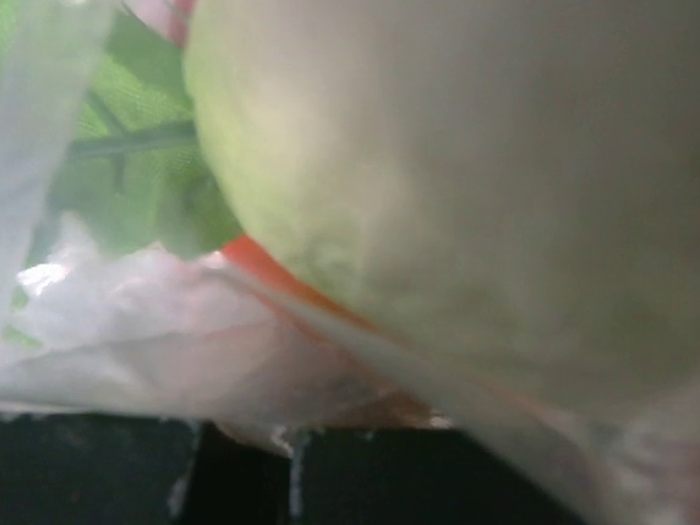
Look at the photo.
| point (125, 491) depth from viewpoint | 30 millimeters |
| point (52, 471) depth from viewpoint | 30 millimeters |
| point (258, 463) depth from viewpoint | 45 millimeters |
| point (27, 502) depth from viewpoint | 29 millimeters |
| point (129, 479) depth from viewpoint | 30 millimeters |
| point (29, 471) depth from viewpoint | 30 millimeters |
